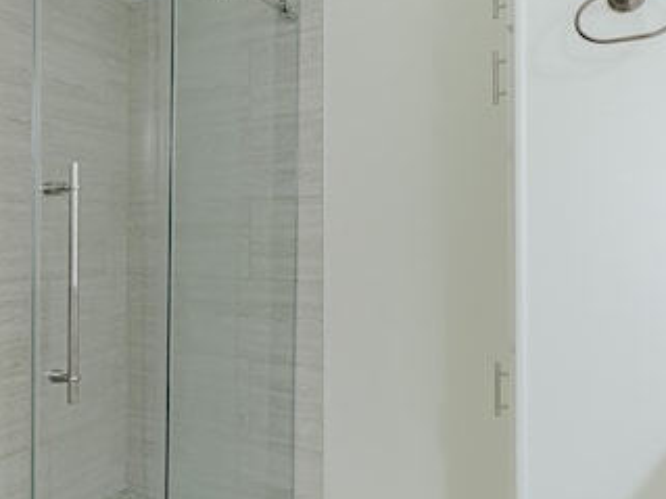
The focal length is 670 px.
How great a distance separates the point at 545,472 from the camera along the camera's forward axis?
1697mm

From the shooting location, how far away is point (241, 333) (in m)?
2.25

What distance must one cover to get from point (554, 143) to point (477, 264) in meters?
0.65

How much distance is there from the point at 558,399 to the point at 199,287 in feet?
3.36

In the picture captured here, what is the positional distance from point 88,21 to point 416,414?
1.64 m

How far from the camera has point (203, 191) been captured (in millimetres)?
2025

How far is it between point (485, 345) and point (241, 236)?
87cm

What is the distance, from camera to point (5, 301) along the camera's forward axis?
229cm

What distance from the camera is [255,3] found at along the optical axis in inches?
89.6

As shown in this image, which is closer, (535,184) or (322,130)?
(535,184)

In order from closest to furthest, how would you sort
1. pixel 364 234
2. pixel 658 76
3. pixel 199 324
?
pixel 658 76
pixel 199 324
pixel 364 234

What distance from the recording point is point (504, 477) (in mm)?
2261

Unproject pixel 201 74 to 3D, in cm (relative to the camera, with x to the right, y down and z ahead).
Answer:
(-41, -54, 199)

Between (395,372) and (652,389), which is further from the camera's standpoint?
(395,372)

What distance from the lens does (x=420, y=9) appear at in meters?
2.32

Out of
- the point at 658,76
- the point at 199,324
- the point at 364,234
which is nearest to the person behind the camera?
the point at 658,76

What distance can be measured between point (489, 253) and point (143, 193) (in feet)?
3.70

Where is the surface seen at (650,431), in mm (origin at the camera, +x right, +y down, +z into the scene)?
(695, 404, 1636)

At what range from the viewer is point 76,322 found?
1.54 m

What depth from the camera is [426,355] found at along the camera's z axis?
234 cm

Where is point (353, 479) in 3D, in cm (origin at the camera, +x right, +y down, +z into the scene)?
(6, 82, 245)

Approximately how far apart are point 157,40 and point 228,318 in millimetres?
910

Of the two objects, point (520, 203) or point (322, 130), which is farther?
point (322, 130)
